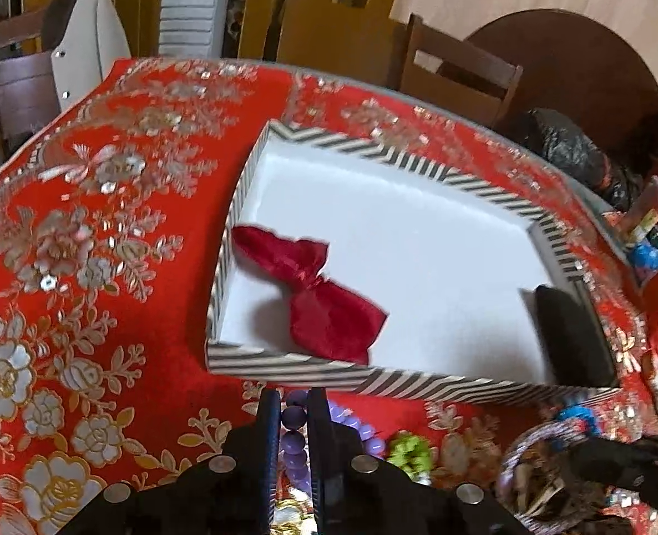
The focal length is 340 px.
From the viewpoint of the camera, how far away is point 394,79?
0.903 meters

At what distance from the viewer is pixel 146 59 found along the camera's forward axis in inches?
17.08

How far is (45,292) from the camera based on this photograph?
0.163 meters

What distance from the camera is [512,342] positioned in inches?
9.41

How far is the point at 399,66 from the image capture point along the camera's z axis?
0.868 meters

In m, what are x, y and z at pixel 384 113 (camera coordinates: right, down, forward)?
(0.089, -0.238, 0.485)

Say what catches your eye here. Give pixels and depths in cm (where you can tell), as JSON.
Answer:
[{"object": "striped tray", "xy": [406, 382], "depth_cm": 16.1}, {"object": "red tablecloth", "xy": [34, 293], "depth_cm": 16.0}, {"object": "red bow", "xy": [323, 298]}, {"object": "purple bead bracelet", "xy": [375, 447]}]

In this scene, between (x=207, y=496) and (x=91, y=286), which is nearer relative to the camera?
(x=207, y=496)

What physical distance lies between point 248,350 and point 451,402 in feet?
0.437

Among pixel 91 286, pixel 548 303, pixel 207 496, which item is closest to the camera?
pixel 207 496

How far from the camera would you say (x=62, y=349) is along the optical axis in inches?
5.70

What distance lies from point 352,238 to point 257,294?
0.298 ft

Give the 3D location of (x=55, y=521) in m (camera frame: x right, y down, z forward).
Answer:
(-0.127, 0.115, 0.086)

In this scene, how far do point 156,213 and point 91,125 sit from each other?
0.670ft

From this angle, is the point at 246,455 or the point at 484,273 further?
the point at 484,273

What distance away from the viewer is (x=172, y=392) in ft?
0.499

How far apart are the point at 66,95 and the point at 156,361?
90.2 cm

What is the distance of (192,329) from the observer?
0.587 feet
